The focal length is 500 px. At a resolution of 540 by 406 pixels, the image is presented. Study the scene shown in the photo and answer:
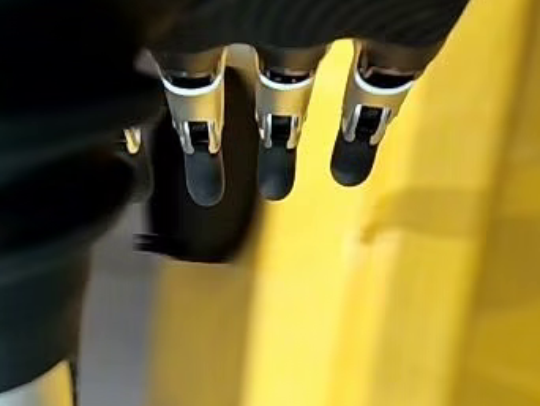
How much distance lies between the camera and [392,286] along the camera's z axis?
25.9cm

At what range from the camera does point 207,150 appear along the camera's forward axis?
17.0 cm

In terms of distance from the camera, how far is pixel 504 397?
21.3cm

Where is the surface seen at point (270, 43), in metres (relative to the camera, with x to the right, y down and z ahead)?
(0.000, -0.025, 0.084)

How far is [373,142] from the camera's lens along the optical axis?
0.511ft

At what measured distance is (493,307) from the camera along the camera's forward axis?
0.747ft

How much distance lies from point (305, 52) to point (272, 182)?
0.061 meters

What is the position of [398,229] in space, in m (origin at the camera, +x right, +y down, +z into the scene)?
(0.066, 0.014, 0.259)

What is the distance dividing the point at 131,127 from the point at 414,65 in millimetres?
74

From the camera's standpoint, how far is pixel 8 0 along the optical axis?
46 mm

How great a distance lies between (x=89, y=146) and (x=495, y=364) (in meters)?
0.220

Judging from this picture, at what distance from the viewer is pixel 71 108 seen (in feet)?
0.168

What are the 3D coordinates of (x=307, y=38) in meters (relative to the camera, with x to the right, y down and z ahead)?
(0.006, -0.026, 0.084)

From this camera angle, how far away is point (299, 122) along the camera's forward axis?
16.9 cm

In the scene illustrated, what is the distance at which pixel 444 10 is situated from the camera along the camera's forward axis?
0.279ft
